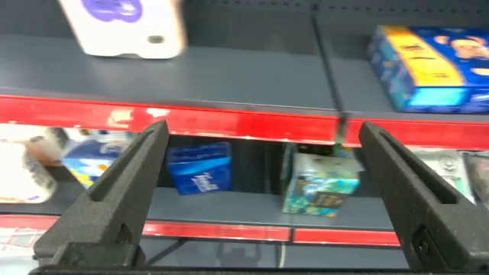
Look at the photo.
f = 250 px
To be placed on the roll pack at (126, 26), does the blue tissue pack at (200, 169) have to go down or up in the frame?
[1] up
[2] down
[1] up
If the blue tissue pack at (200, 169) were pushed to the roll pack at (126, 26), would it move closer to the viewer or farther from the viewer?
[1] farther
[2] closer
[2] closer
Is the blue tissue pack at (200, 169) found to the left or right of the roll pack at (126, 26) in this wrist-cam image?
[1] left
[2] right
[2] right
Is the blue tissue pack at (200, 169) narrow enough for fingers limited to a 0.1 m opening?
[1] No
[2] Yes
[1] No
